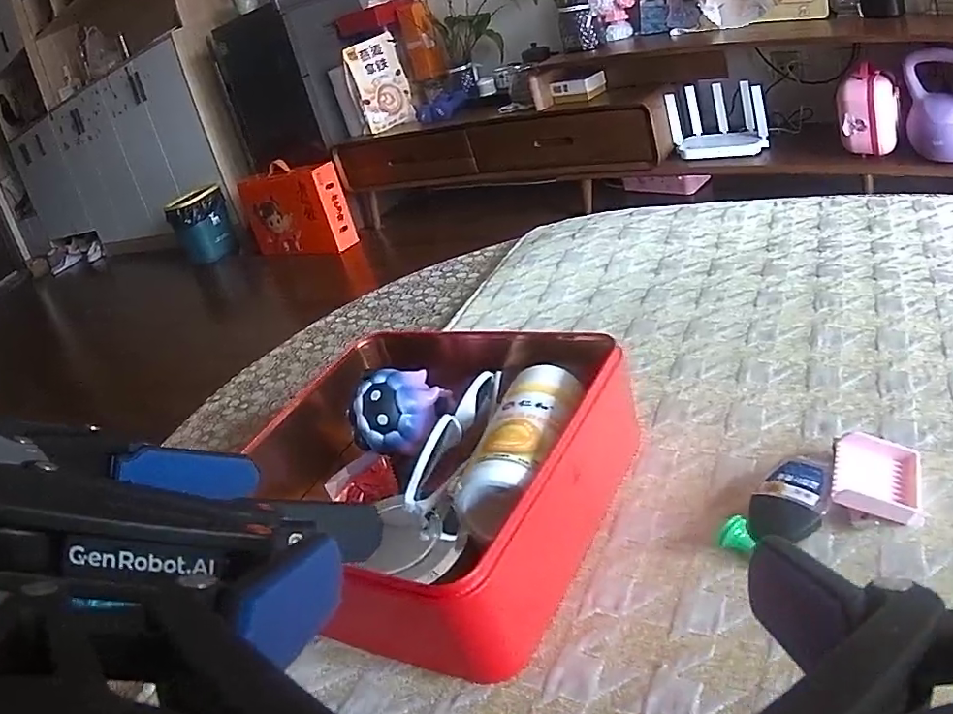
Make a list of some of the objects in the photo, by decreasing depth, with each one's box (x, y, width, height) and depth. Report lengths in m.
orange cardboard box: [238, 160, 121, 95]; 2.386 m
white router: [663, 80, 107, 80]; 1.837 m
purple blue toy: [349, 368, 105, 87]; 0.398 m
yellow white can: [453, 364, 131, 178]; 0.346 m
pink plastic box: [831, 432, 92, 93]; 0.316 m
dark bottle: [716, 458, 114, 95]; 0.312 m
red metal box: [245, 332, 395, 351]; 0.267 m

